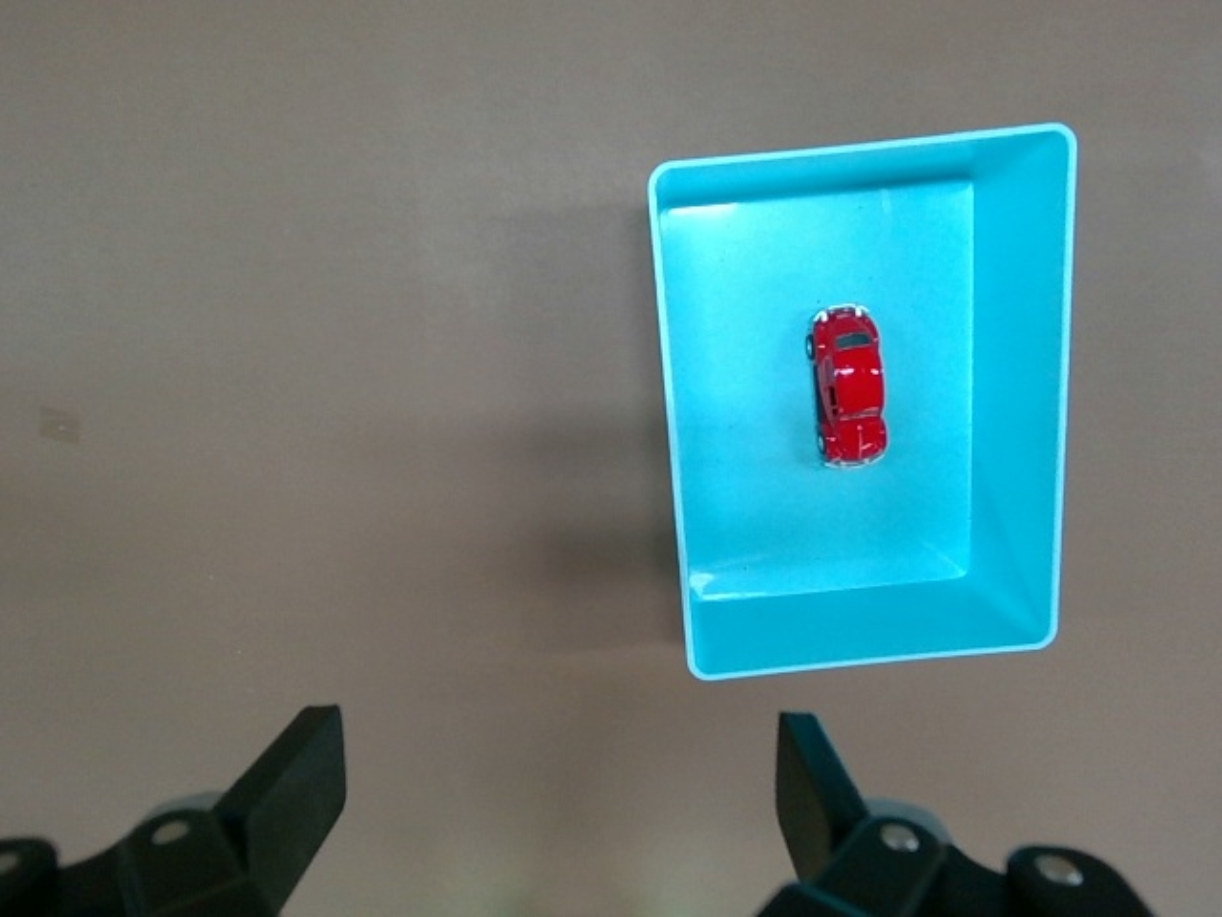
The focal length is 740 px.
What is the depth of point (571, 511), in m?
0.556
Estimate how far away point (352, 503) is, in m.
0.555
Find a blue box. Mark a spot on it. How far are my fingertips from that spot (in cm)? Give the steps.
Where the fingertips would meet: pixel (567, 730), depth: about 16.4 cm
Blue box: pixel (923, 553), depth: about 56.1 cm
Ahead = object depth - fingertip depth = 56.1 - 16.4 = 39.7 cm
Right of the fingertips: about 24.5 cm
Down from the fingertips: about 1.0 cm
Total distance = sqrt(ahead^2 + right^2 + down^2) = sqrt(39.7^2 + 24.5^2 + 1.0^2) = 46.7 cm
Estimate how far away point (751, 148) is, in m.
0.500
